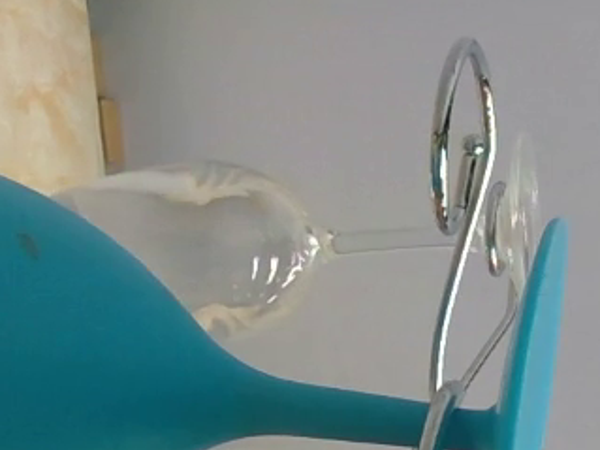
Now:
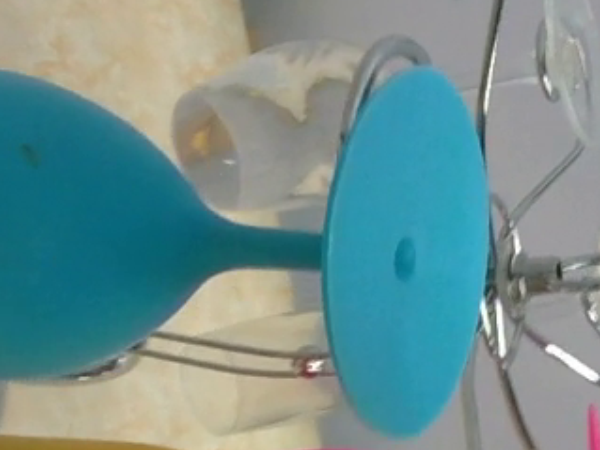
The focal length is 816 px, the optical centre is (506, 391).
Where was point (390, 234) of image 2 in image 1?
out of view
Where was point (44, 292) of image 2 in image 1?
moved
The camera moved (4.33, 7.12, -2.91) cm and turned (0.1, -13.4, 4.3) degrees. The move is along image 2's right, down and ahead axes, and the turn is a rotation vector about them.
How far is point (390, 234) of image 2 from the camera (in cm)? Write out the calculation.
Match in image 1: out of view, so can't triangulate
Depth ≈ 16.7 cm
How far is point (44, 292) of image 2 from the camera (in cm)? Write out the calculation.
Match in image 1: it moved, so can't triangulate
Depth ≈ 18.1 cm
